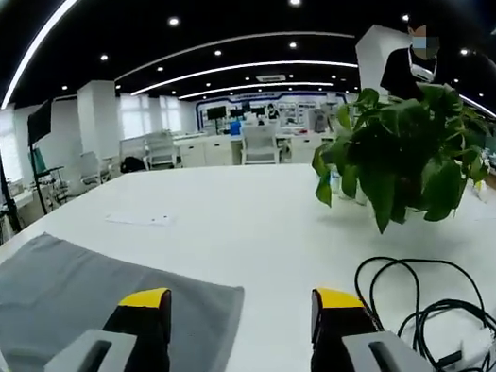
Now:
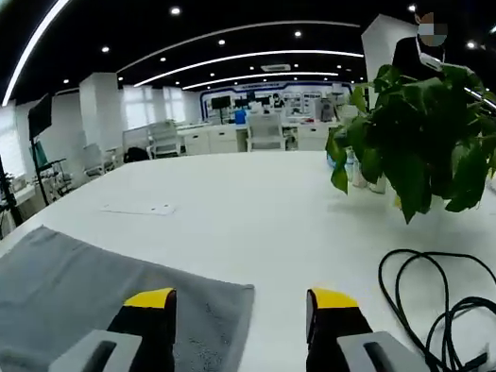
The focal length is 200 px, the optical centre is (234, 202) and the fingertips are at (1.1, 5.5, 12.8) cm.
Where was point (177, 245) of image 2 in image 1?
[176, 253]
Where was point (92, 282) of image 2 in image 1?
[99, 287]
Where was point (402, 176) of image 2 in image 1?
[378, 190]
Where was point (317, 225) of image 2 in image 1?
[303, 235]
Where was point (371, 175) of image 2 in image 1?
[350, 190]
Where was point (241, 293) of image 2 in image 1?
[232, 294]
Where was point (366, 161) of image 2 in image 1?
[346, 177]
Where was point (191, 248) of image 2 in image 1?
[189, 256]
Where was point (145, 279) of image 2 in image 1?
[148, 284]
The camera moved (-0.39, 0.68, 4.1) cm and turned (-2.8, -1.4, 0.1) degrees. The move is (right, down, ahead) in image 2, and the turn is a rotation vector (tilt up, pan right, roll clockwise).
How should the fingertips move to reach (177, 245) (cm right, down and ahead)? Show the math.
Same point in image 1: (176, 253)
Lens distortion: small
With the camera's turn undone = (176, 253) rotated by (2.8, 1.4, -0.1) degrees = (182, 243)
Parallax in x = 182 - 177 = 5 px, too small to triangulate
Depth ≈ 32.2 cm
Right of the camera ≈ -9.7 cm
Down from the camera ≈ 7.2 cm
From the fingertips = (right, down, depth) - fingertips = (-9.7, 7.2, 32.2) - (1.1, 5.5, 12.8) = (-10.8, 1.7, 19.4) cm
Between the fingers? no
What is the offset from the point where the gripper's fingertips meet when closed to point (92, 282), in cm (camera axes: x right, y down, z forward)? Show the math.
Same point in image 1: (99, 287)
Lens distortion: too large to triangulate
Depth ≈ 23.6 cm
Right of the camera ≈ -22.4 cm
Down from the camera ≈ 12.7 cm
From the fingertips = (right, down, depth) - fingertips = (-22.4, 12.7, 23.6) - (1.1, 5.5, 12.8) = (-23.5, 7.2, 10.8) cm
Between the fingers? no
